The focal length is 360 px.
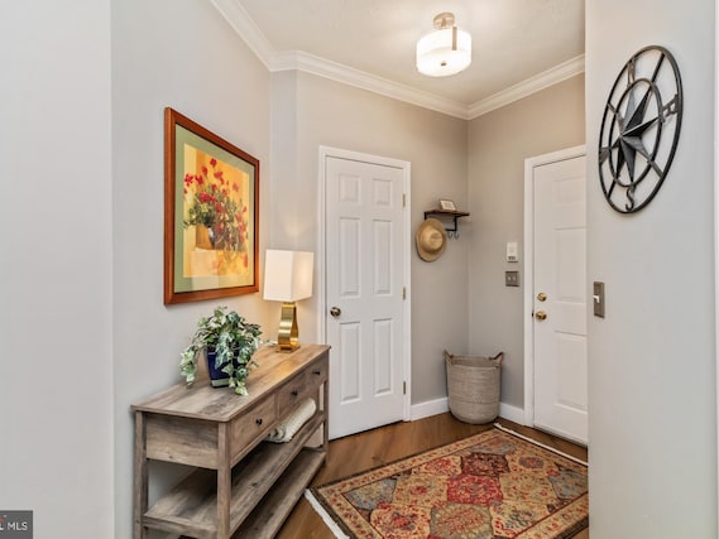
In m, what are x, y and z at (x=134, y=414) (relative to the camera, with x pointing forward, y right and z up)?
(1.33, -0.84, -0.54)

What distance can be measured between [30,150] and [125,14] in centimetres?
65

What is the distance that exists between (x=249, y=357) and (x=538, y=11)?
7.90 feet

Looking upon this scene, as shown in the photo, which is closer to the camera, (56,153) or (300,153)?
(56,153)

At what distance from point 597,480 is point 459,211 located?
7.27 ft

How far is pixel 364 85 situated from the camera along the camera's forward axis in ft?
9.03

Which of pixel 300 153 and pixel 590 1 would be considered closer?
pixel 590 1

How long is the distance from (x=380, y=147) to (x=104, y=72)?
77.1 inches

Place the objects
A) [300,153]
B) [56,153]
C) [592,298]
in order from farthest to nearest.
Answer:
1. [300,153]
2. [592,298]
3. [56,153]

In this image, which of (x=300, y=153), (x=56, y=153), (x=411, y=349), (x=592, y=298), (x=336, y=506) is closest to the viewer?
(x=56, y=153)

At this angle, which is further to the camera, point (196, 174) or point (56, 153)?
point (196, 174)

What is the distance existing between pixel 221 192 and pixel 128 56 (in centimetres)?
69

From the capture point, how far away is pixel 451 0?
6.43ft

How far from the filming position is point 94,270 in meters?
1.19

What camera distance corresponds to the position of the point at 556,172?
8.96 feet

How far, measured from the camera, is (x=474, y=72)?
8.94 feet

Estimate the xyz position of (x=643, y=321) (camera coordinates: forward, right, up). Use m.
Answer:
(1.10, 0.85, -0.15)

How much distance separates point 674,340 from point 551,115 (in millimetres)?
2319

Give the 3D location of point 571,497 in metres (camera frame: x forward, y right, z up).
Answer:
(1.98, 1.14, -1.23)

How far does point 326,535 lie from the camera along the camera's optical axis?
1665mm

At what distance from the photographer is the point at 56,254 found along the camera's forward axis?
3.58ft

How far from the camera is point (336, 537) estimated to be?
5.43ft

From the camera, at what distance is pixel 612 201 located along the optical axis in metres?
1.29
